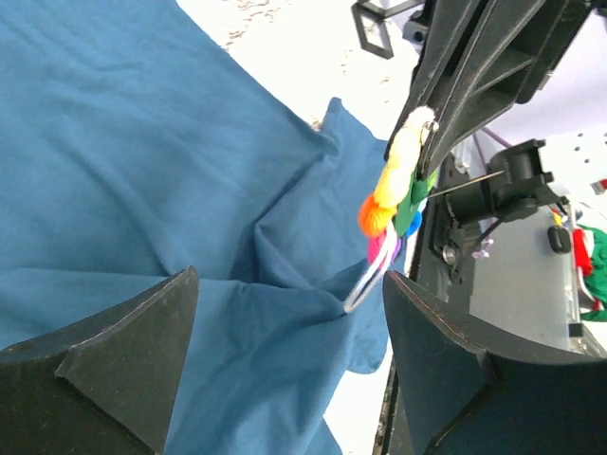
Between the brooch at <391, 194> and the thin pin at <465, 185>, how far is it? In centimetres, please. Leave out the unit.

45.8

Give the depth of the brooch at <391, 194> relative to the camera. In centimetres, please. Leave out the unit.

13.5

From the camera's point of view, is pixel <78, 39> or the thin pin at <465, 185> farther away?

thin pin at <465, 185>

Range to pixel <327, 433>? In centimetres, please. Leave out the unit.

31.4

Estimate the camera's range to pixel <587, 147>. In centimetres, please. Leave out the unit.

41.9

